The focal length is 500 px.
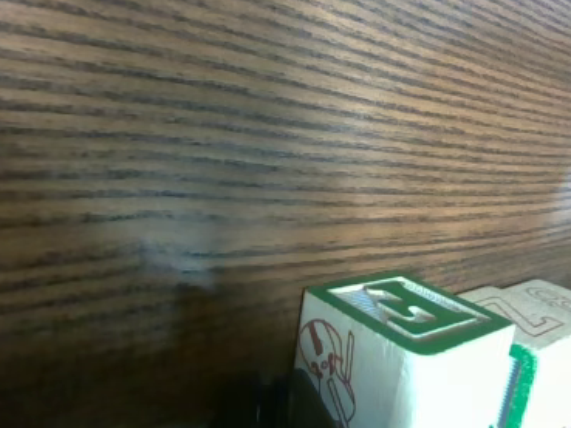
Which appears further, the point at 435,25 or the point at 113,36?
the point at 435,25

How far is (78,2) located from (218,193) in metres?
0.034

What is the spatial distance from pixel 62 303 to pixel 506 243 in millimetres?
124

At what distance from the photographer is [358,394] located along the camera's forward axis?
0.087 meters

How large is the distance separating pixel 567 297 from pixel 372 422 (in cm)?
9.1

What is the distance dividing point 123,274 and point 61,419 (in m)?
0.024

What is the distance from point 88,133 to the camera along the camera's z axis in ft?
0.215

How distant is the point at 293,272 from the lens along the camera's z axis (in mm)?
96

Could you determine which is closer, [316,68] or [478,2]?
[316,68]

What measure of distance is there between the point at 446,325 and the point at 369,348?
1.5cm

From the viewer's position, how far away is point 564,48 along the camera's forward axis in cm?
13.8

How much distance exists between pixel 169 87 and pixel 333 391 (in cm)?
6.0

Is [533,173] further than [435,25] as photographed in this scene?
Yes

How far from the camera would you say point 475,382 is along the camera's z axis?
0.291 ft

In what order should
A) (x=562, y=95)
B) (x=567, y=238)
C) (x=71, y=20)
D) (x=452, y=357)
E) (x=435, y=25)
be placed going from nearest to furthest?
(x=71, y=20), (x=452, y=357), (x=435, y=25), (x=562, y=95), (x=567, y=238)

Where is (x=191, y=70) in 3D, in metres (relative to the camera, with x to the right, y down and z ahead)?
(-0.014, -0.021, 0.072)

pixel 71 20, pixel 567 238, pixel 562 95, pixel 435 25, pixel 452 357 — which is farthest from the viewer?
pixel 567 238

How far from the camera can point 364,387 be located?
0.281ft

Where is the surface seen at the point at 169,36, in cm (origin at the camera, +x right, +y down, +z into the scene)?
(-1.6, -2.4, 6.9)

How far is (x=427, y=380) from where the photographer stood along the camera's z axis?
0.079 metres

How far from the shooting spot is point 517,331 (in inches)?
4.60

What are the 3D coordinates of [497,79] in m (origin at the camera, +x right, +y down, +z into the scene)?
(0.051, -0.032, 0.122)

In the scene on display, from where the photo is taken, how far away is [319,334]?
9.4 centimetres
